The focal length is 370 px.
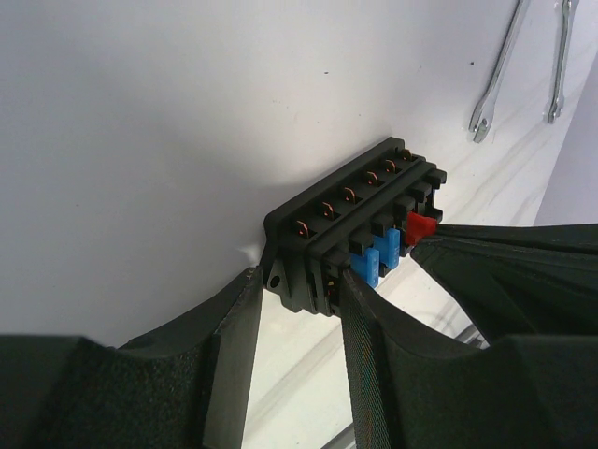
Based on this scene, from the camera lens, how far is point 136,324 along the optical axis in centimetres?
12.1

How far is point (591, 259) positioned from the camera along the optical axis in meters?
0.122

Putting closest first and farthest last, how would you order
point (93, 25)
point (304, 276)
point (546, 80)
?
point (93, 25) < point (304, 276) < point (546, 80)

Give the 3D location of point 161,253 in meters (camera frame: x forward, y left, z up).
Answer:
(0.120, 0.045, -0.009)

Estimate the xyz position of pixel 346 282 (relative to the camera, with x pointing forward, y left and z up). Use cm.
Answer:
(12.7, -1.6, -2.0)

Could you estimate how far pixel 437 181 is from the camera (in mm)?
181

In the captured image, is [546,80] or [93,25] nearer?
[93,25]

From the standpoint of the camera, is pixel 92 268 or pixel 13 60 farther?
pixel 92 268

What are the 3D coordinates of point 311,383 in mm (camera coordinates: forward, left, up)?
(224, -8, -96)

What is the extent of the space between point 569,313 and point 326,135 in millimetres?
113

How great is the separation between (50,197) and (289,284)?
94 millimetres

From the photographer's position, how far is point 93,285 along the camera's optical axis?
0.351ft

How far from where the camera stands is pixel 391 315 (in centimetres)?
9.3

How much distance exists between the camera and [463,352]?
0.228ft

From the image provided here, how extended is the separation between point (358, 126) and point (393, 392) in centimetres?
13.1

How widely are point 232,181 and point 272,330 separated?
0.268 ft

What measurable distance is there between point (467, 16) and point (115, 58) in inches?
8.14

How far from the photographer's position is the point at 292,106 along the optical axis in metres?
0.140

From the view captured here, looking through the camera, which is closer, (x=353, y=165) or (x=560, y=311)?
(x=560, y=311)

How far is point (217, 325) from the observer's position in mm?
85

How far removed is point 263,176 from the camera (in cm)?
14.1

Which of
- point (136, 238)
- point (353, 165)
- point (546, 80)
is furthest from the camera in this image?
point (546, 80)
